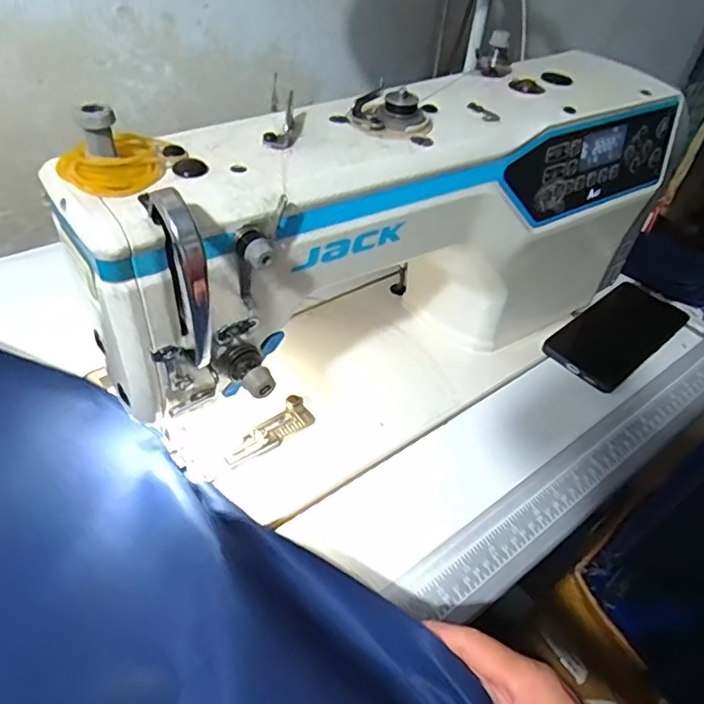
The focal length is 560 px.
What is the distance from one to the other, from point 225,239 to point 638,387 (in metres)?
0.409

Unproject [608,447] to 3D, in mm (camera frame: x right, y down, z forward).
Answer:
(217, 81, 471)

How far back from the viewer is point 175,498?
0.384 m

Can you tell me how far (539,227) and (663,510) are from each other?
0.488m

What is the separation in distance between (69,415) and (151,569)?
15.0 centimetres

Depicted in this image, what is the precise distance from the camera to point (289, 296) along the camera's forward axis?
0.326m

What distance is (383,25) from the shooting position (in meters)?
0.828

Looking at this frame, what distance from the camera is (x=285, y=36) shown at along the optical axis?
0.743m

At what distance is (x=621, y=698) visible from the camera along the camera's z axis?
0.582 meters

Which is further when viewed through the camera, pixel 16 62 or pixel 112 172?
pixel 16 62

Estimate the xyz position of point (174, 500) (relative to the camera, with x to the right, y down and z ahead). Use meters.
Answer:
(-0.122, 0.102, 0.383)

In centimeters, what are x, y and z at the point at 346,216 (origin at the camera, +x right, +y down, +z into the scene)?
(-0.3, -7.6, 31.2)

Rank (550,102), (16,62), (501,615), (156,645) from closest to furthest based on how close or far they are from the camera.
(156,645), (550,102), (16,62), (501,615)

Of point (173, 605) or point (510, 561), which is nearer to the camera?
point (173, 605)

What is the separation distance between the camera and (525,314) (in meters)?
0.565

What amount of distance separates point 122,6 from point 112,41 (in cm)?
3.7

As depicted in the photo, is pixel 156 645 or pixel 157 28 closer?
pixel 156 645

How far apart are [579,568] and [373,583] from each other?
0.345 meters

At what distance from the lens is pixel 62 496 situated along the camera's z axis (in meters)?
0.390

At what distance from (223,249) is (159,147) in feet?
0.218

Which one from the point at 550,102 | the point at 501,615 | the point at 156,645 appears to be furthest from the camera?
the point at 501,615

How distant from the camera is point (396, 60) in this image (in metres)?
0.883

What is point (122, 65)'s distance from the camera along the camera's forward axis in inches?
25.36
